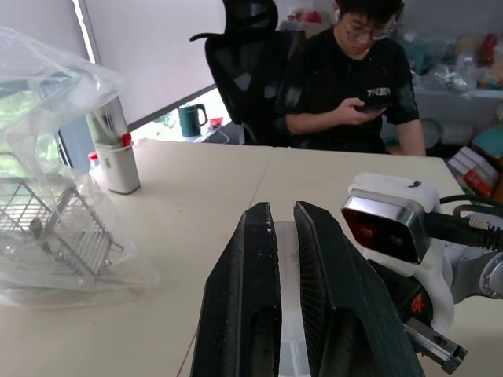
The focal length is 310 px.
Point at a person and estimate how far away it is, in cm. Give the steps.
Location: (354, 79)
Endpoints: (284, 78), (412, 78)
Span in the image = 412 - 284 = 128 px
Actual span ≈ 43.7 cm
Depth = focal length * actual span / span in the image = 310 * 43.7 / 128 = 105.8 cm
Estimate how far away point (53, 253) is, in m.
0.326
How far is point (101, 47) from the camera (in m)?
1.002
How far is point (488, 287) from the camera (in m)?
0.220
